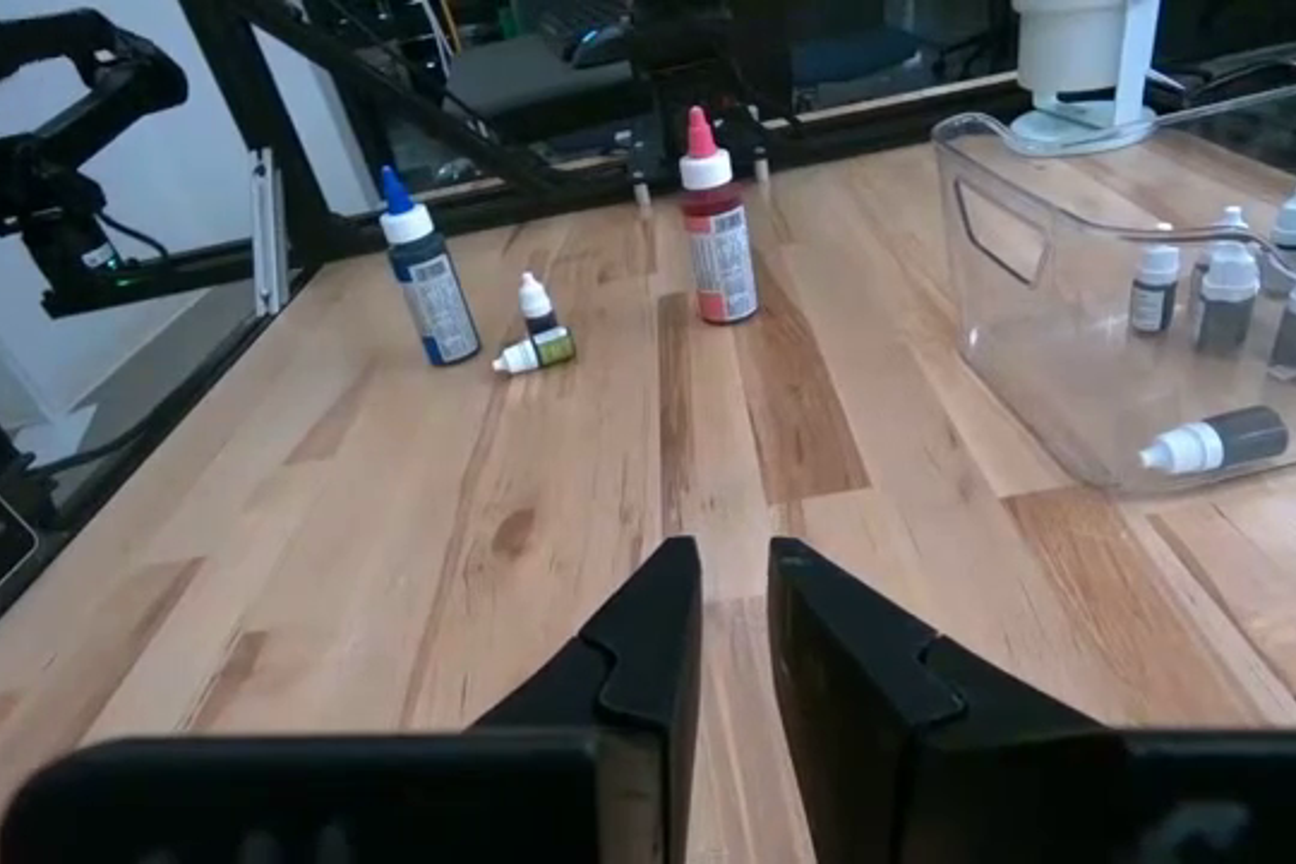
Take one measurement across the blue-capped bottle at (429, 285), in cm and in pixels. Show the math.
Actual size ~ 12.0 cm
Edge pixels: (386, 167), (457, 360)
Size in pixels = sqrt((457 - 386)**2 + (360 - 167)**2) = 206 px
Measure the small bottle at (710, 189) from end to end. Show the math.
Actual size ~ 11.9 cm
Edge pixels: (697, 106), (731, 320)
Size in pixels = sqrt((731 - 697)**2 + (320 - 106)**2) = 217 px
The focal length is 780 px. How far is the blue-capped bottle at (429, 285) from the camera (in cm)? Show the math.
Distance from the camera = focal length * actual size / size in pixels = 780 * 12.0 / 206 = 45.4 cm
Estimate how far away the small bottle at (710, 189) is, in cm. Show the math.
Distance from the camera = focal length * actual size / size in pixels = 780 * 11.9 / 217 = 42.8 cm
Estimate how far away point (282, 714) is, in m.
0.280
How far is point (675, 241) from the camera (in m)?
0.604
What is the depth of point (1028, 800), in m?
0.043
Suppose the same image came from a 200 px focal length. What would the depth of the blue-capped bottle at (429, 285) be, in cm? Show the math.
Distance from the camera = focal length * actual size / size in pixels = 200 * 12.0 / 206 = 11.7 cm
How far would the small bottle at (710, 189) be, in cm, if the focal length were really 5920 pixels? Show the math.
Distance from the camera = focal length * actual size / size in pixels = 5920 * 11.9 / 217 = 324.6 cm
